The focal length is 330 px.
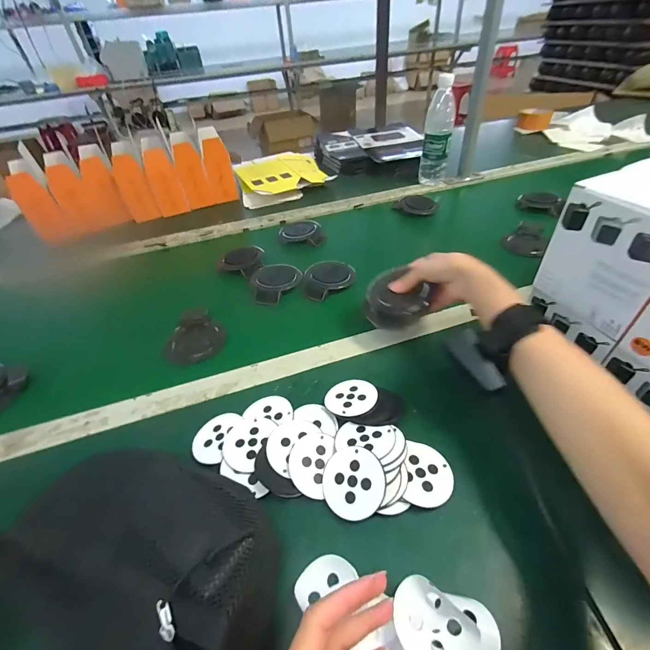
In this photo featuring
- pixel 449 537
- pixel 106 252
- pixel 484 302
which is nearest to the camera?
pixel 449 537

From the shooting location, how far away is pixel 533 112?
1100 mm

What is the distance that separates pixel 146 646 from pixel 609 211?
1.501ft

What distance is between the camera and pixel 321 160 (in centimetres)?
98.6

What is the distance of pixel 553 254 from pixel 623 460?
196 mm

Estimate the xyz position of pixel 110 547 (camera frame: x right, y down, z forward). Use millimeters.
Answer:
(-160, 166, 246)

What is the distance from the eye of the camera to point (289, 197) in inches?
32.21

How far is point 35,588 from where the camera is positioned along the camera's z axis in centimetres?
24.1

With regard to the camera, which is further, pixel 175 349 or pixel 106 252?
pixel 106 252

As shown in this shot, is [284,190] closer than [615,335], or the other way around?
[615,335]

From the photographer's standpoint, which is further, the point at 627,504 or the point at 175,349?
the point at 175,349

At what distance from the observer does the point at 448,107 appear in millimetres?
720

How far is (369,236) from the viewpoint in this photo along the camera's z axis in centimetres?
78.9

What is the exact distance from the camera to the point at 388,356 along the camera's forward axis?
0.434 meters

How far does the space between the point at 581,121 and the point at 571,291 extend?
108.5cm

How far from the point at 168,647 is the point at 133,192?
0.813 m

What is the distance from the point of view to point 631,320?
0.282 meters

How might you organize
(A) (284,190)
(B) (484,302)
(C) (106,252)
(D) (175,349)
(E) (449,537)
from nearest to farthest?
(E) (449,537) < (B) (484,302) < (D) (175,349) < (C) (106,252) < (A) (284,190)

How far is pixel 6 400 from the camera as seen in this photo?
440 millimetres

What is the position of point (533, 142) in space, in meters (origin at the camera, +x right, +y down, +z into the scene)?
(0.663, -0.580, 1.052)

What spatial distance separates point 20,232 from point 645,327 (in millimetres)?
1195

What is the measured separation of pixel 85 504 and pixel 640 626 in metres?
0.434

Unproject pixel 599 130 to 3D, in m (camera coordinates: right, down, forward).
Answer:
(0.837, -0.591, 1.006)
